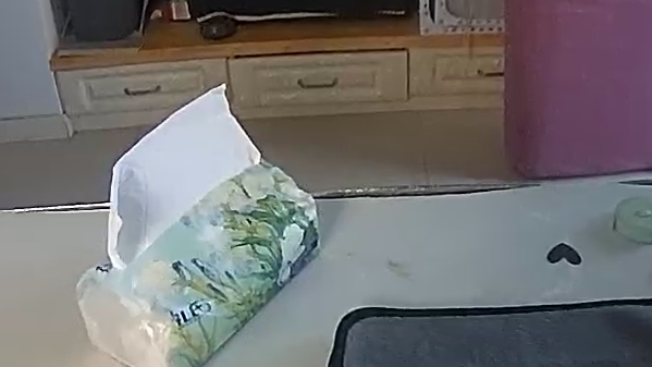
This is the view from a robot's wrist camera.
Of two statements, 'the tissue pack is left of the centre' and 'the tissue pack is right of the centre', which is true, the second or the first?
The first
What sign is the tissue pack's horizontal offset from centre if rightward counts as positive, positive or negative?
Negative
